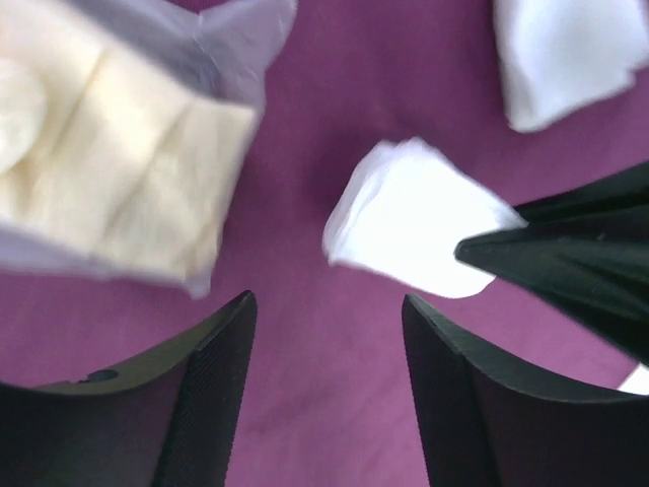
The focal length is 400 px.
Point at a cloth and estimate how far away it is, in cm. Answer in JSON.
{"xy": [407, 208], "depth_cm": 14.3}
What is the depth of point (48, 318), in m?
0.148
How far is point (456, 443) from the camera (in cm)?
8.6
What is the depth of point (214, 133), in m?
0.116
